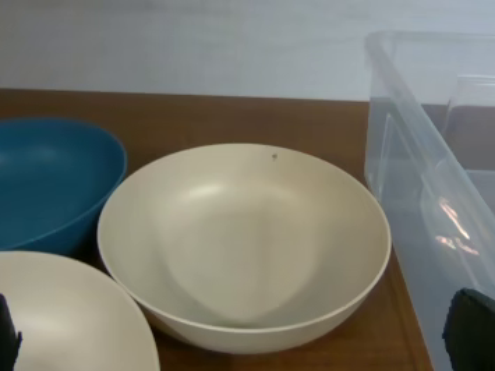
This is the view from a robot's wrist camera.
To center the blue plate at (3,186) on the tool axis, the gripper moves 0.220 m to the left and 0.140 m down.
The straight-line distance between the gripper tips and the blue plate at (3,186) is 0.397 m.
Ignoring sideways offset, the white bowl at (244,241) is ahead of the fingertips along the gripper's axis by 0.226 m.
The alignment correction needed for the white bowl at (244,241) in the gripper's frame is 0.007 m to the right and 0.148 m down.
